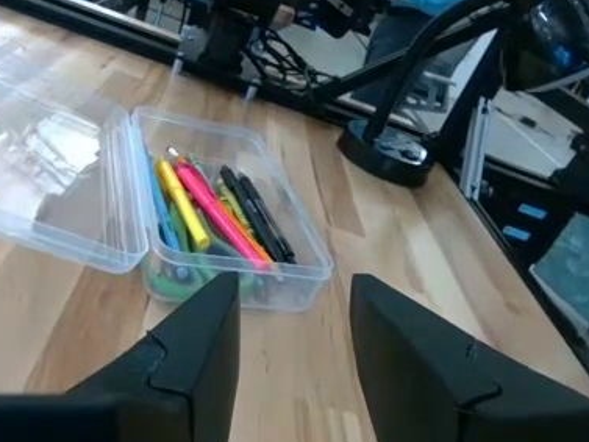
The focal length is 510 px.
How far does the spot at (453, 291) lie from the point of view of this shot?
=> ~46 centimeters
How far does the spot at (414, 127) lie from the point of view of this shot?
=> ~79 centimeters
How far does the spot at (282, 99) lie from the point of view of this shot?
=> ~73 centimeters
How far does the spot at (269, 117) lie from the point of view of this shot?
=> ~65 centimeters
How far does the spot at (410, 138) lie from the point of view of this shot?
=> ~73 centimeters
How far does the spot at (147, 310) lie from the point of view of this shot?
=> ~30 centimeters
